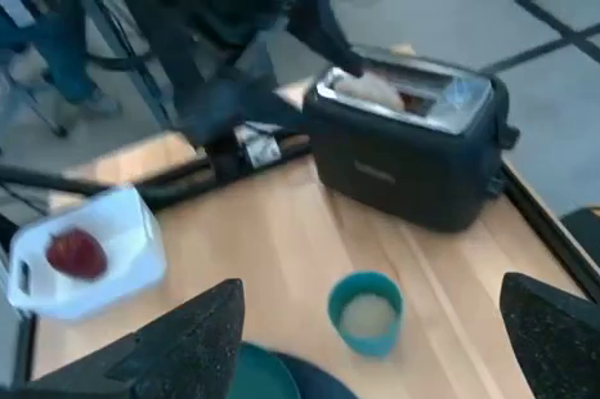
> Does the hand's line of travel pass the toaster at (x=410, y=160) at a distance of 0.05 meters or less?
No.
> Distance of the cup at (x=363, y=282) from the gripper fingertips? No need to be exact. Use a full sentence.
Measured from the fingertips, the cup at (x=363, y=282) is 36 centimeters away.
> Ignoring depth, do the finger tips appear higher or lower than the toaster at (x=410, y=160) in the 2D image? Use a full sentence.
In the 2D image, the finger tips appear lower than the toaster at (x=410, y=160).
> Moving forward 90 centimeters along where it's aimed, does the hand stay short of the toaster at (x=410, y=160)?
No.
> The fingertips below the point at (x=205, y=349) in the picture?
No.
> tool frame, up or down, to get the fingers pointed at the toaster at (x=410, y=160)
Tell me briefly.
It's down.
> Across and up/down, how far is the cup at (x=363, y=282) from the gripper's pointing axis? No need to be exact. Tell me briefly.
Move the gripper 3 centimeters right and 16 centimeters down.
